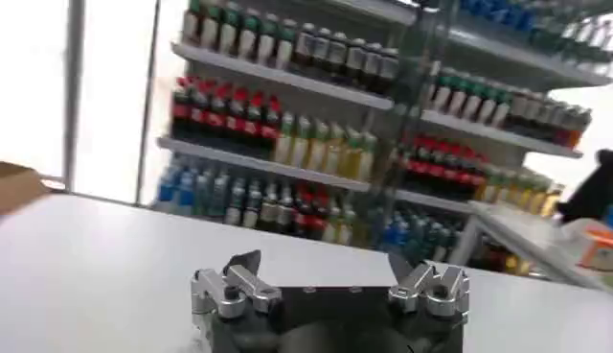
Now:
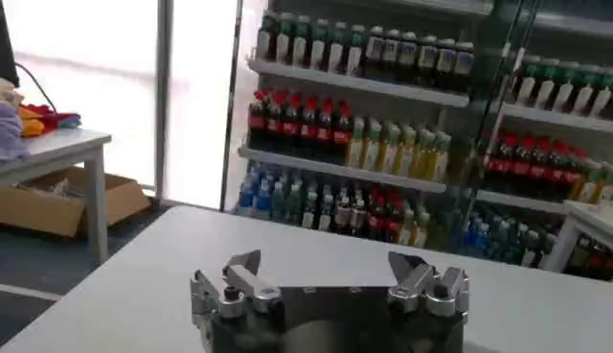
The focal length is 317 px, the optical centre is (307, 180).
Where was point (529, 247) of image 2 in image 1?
[440, 243]
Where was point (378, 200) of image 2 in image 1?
[305, 197]
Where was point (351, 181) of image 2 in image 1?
[279, 178]
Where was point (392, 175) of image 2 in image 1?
[319, 172]
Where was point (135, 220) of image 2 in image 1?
hidden
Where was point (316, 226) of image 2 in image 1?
[241, 223]
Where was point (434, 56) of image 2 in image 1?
[361, 58]
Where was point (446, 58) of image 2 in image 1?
[373, 62]
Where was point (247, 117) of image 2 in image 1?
[169, 105]
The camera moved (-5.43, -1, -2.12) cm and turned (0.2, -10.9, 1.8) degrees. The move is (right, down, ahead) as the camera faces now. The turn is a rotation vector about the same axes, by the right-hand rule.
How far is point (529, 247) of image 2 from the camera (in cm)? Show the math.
Same point in image 1: (440, 243)
Lens distortion: small
Corrected for the turn = (440, 243) rotated by (-0.2, 10.9, -1.8) degrees = (520, 245)
Shift in x = 520 - 529 = -9 px, too small to triangulate
Depth ~ 137.7 cm
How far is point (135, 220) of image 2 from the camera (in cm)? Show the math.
Same point in image 1: hidden, so can't triangulate
Depth ~ 203.7 cm
